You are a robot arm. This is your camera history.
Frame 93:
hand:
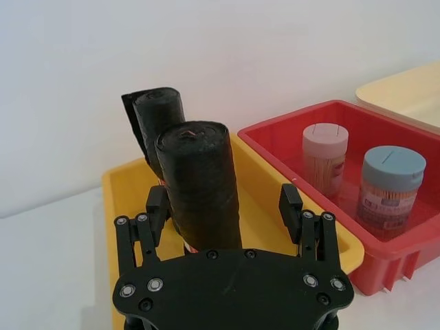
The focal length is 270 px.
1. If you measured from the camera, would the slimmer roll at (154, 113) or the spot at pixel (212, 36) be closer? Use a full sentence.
Comparing how far the slimmer roll at (154, 113) and the spot at pixel (212, 36) are from the camera, the nearer is the slimmer roll at (154, 113).
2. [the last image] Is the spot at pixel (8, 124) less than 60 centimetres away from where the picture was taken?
yes
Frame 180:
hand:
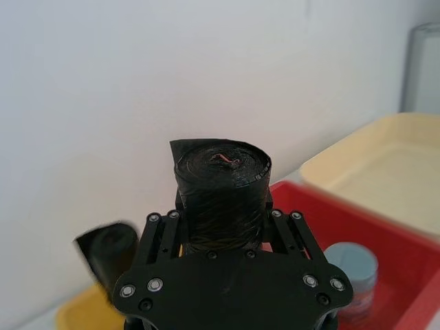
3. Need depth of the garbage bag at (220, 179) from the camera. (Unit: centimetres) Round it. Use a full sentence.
The garbage bag at (220, 179) lies at roughly 13 centimetres from the camera.
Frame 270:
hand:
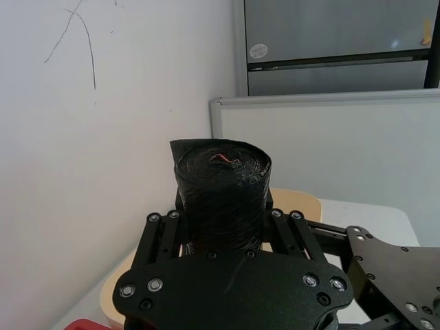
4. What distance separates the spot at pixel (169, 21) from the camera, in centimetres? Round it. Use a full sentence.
From the lens, the spot at pixel (169, 21) is about 61 centimetres away.
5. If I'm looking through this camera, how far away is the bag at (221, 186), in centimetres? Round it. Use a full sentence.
The bag at (221, 186) appears at a camera distance of 13 centimetres.
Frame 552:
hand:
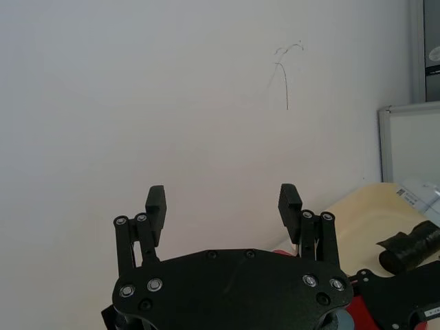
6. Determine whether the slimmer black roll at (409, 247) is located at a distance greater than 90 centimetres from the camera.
no
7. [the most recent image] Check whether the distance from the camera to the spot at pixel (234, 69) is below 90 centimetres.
yes
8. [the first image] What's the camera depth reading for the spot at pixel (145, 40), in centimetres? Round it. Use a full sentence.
The distance from the camera to the spot at pixel (145, 40) is 38 centimetres.
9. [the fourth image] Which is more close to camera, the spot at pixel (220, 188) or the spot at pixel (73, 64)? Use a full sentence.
Comparing how far the spot at pixel (220, 188) and the spot at pixel (73, 64) are from the camera, the nearer is the spot at pixel (73, 64).
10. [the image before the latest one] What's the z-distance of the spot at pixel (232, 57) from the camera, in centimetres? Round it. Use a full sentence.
The spot at pixel (232, 57) has a depth from the camera of 98 centimetres.
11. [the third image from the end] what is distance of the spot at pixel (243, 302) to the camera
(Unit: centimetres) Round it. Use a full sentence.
The distance between the lens and the spot at pixel (243, 302) is 9 centimetres.
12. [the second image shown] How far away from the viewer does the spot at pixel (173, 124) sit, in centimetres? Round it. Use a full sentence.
The camera is separated from the spot at pixel (173, 124) by 42 centimetres.
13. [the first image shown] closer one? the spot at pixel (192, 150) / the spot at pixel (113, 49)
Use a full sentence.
Checking the spot at pixel (192, 150) against the spot at pixel (113, 49), the one with less depth is the spot at pixel (192, 150).
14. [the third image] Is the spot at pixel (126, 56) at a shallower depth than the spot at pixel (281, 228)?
no
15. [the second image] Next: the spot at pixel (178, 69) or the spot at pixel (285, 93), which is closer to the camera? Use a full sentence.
In the comparison between the spot at pixel (178, 69) and the spot at pixel (285, 93), the closer to the camera is the spot at pixel (178, 69).
